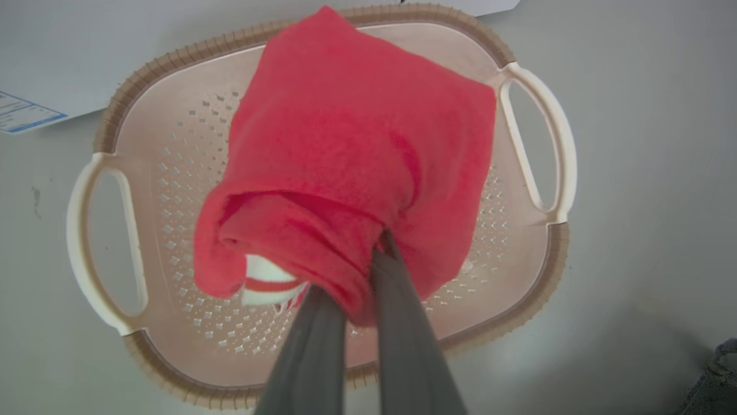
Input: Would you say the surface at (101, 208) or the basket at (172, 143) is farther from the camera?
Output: the surface at (101, 208)
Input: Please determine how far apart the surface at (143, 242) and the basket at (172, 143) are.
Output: 8.5 cm
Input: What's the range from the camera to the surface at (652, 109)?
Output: 37.6 cm
